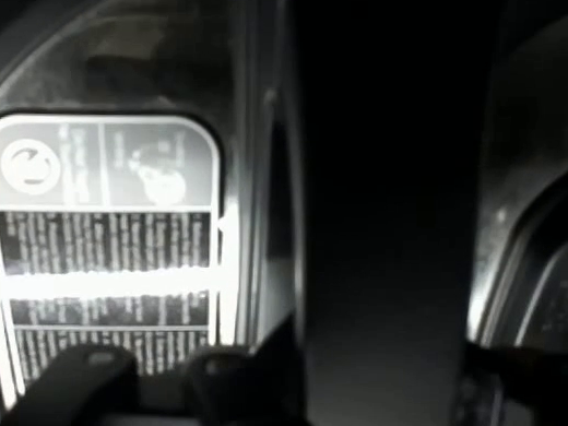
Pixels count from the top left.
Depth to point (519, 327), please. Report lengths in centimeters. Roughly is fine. 19 centimeters
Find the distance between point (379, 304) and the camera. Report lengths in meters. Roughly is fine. 0.14 meters
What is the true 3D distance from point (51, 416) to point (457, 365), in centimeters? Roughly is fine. 7 centimeters
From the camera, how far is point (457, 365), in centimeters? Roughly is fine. 14 centimeters
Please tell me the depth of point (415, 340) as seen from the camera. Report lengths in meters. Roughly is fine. 0.14 meters
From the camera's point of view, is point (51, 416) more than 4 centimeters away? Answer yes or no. Yes
